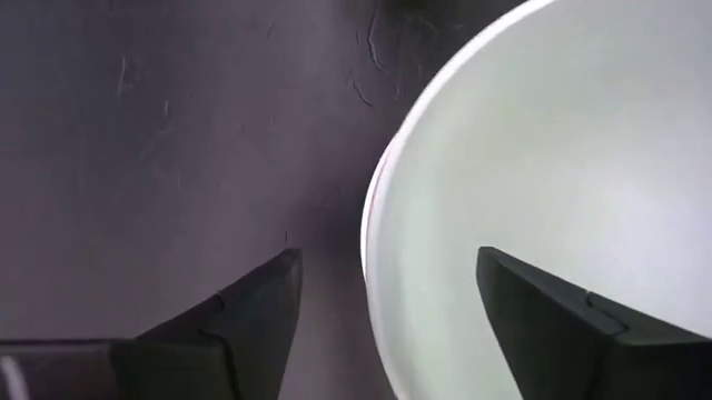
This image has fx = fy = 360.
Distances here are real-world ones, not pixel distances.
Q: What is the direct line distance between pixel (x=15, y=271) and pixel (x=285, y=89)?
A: 20.5 centimetres
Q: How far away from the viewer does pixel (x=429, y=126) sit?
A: 10.3 centimetres
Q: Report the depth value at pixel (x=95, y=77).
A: 22.5 centimetres
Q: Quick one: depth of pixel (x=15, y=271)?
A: 22.3 centimetres
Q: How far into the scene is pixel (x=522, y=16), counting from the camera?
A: 9.5 centimetres
